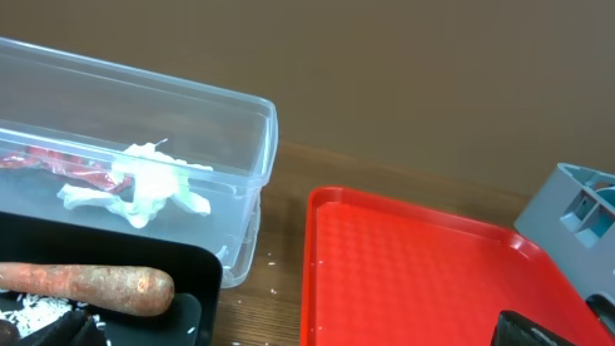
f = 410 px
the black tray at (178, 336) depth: 28 cm
